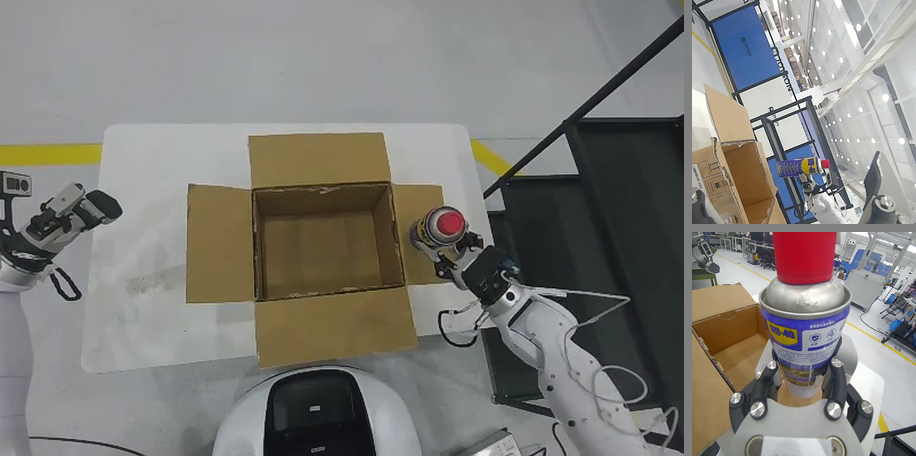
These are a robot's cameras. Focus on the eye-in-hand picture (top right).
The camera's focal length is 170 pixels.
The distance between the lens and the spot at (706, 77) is 2.54 m.
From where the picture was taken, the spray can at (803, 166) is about 0.62 m away.
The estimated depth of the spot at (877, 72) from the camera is 5.58 m.
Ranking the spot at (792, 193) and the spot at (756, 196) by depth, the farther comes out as the spot at (792, 193).
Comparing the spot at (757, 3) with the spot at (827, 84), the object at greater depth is the spot at (827, 84).
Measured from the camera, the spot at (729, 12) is 3.66 m away.
